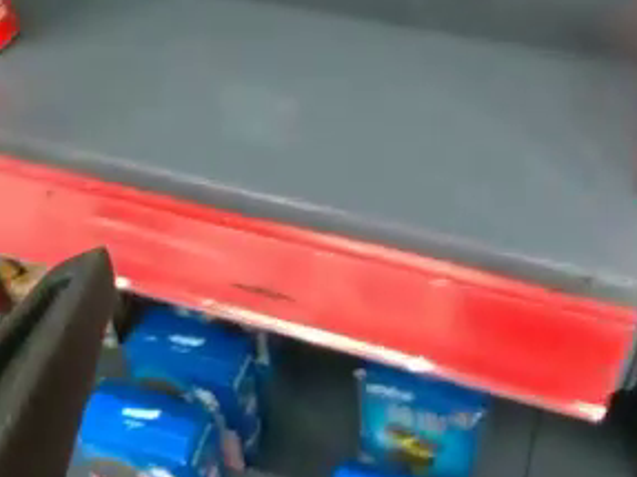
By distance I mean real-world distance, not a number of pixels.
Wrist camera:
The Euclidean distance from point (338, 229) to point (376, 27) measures fourteen centimetres.
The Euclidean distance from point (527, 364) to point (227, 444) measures thirty-nine centimetres.
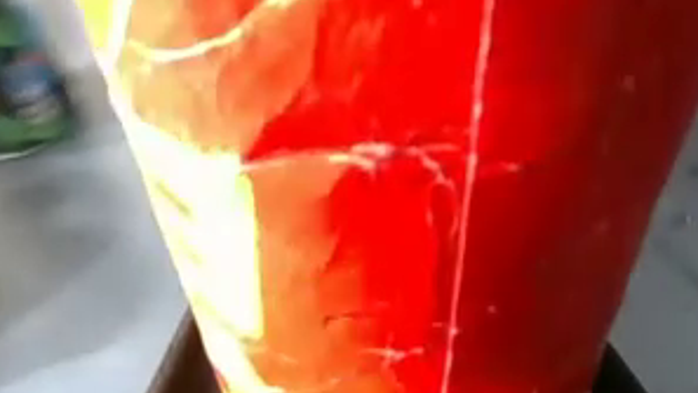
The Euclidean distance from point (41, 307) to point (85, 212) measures six centimetres.
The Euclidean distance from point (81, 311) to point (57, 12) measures twenty-four centimetres.
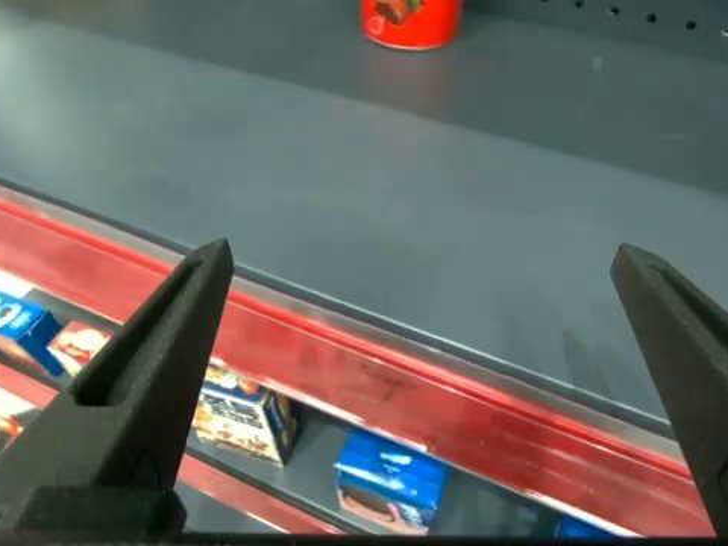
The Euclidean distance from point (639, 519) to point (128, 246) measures twenty-one centimetres.
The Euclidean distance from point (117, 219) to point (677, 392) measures twenty centimetres.
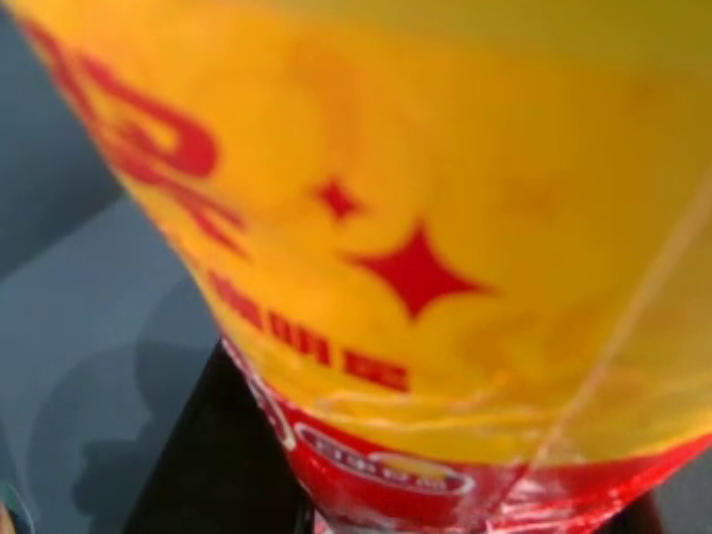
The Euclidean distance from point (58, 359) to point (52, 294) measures three centimetres.
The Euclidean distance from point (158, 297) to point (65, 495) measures eight centimetres.
